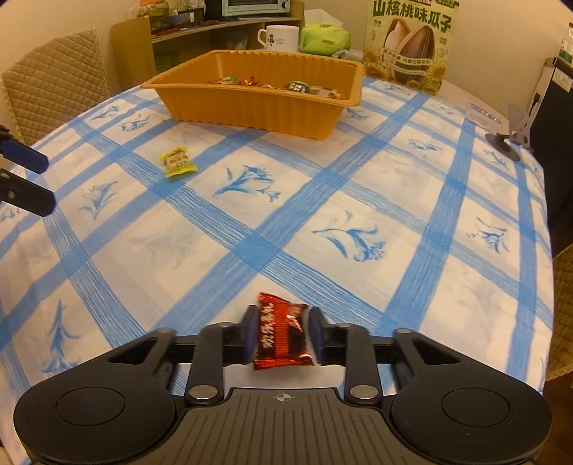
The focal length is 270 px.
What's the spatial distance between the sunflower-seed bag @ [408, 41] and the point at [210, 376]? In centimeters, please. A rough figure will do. 65 centimeters.
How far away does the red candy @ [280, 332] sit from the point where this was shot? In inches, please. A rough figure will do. 5 inches.
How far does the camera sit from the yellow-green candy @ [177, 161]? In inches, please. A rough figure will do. 10 inches.
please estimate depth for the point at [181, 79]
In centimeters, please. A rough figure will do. 35 centimeters.
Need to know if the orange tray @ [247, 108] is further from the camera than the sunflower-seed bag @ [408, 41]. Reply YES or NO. NO.
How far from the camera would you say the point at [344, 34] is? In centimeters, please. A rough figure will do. 61 centimeters.
